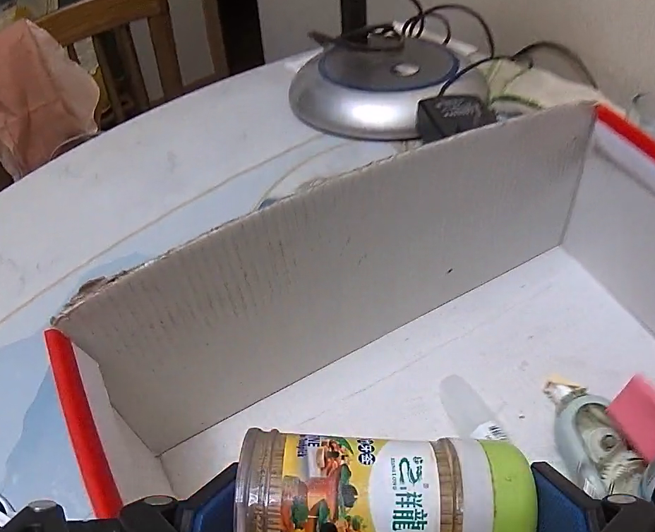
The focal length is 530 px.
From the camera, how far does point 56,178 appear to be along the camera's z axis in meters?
0.452

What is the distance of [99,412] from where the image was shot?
16.3 centimetres

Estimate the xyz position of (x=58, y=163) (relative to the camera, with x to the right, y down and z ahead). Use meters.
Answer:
(-0.268, -0.109, 0.471)

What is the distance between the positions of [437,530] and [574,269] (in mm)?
246

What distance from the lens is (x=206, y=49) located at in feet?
6.806

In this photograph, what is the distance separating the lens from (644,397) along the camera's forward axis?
0.676 feet

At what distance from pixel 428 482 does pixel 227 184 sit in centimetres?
32.6

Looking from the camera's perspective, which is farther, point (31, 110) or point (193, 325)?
point (31, 110)

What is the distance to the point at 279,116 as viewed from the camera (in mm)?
475

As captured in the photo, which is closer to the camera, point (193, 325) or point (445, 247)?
point (193, 325)

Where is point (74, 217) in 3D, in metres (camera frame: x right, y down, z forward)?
(-0.210, -0.046, 0.404)

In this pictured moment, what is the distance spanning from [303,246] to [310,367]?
7.7 cm

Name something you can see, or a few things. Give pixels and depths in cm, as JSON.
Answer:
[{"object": "pink block", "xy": [643, 422], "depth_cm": 20.4}, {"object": "toothpick jar", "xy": [385, 506], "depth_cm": 11.7}, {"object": "white cardboard box", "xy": [325, 242], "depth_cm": 22.7}]

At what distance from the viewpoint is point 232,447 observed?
0.823ft

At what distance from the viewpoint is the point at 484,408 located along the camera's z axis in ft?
0.828

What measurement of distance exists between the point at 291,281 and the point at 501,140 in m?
0.120

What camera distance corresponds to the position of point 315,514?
0.384 feet

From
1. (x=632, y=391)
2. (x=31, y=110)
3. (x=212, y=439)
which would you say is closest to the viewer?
(x=632, y=391)
